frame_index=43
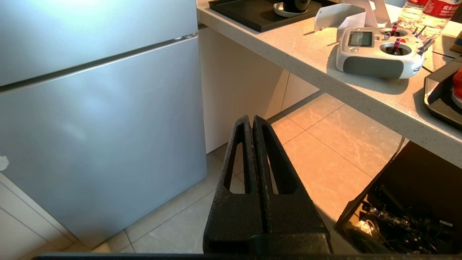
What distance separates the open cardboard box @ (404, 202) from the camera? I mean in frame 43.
about 105.2 cm
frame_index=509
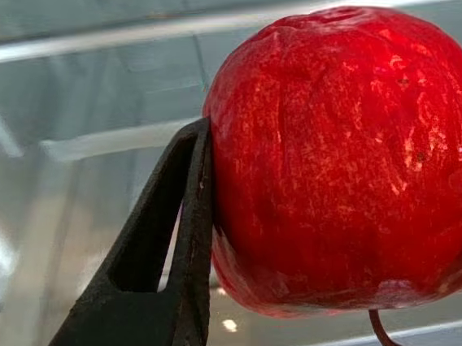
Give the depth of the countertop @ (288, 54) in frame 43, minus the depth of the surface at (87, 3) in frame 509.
29.6 cm
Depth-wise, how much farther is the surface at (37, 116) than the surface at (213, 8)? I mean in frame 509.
about 8.0 cm
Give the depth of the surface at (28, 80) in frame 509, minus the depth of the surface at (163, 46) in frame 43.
-38.0 cm
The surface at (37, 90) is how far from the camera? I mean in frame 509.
about 31.3 cm
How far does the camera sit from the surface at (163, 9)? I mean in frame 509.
about 24.9 cm
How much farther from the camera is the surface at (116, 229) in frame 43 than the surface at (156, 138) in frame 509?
66.4 cm
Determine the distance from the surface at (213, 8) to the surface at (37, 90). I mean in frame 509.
about 12.2 cm
